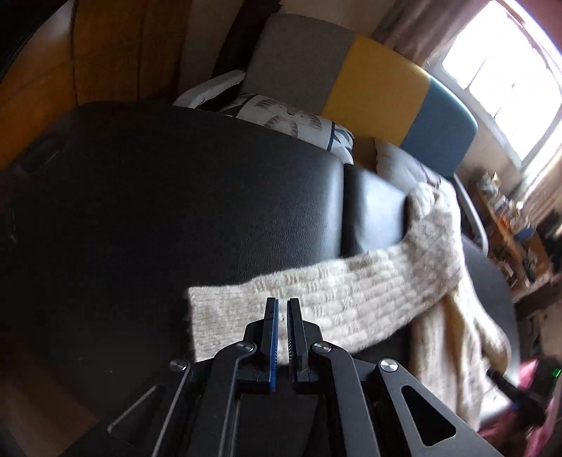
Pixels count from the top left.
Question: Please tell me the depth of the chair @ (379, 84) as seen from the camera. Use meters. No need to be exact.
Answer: That's 0.63 meters.

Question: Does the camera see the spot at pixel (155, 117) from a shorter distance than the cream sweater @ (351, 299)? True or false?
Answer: False

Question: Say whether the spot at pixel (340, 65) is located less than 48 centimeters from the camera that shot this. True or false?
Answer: False

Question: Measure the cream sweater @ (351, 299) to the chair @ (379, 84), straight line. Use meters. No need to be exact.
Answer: That's roughly 0.88 meters.

